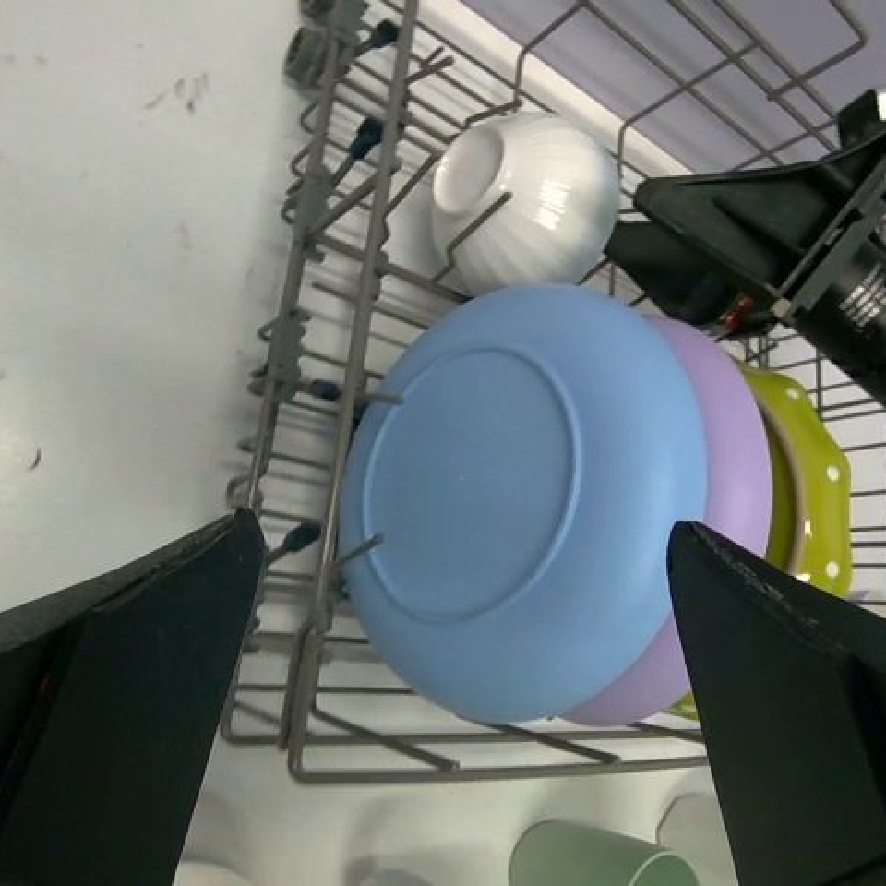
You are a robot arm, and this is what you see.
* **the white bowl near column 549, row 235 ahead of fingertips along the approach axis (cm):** 25.4
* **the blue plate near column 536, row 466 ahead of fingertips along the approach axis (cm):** 7.9
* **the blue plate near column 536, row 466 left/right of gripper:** right
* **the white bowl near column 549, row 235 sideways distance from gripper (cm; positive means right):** 3.4
